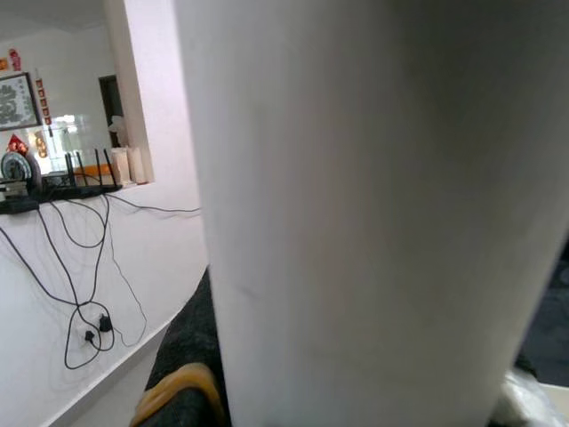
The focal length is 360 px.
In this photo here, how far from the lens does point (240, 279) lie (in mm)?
62

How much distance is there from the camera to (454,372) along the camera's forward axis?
58 millimetres

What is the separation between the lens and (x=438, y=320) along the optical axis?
0.054 meters

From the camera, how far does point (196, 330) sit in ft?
0.235

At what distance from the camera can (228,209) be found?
59 mm

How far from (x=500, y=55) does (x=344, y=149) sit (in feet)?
0.070

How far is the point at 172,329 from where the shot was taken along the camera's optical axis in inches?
2.89

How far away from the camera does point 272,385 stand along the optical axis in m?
0.065

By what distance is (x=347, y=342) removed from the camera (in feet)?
0.190

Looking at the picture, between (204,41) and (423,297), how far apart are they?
0.162 ft

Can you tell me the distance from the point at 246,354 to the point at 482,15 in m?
0.062

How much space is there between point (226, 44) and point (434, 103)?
2.9cm

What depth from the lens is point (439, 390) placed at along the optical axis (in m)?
0.059

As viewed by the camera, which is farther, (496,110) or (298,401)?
(298,401)

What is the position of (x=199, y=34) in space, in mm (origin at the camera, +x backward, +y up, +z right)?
(-52, 26, -13)

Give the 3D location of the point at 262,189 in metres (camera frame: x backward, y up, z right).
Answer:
(-0.055, 0.003, -0.004)

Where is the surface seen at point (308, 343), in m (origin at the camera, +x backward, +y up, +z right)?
(-0.060, -0.023, 0.004)

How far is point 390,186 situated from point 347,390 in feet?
0.121
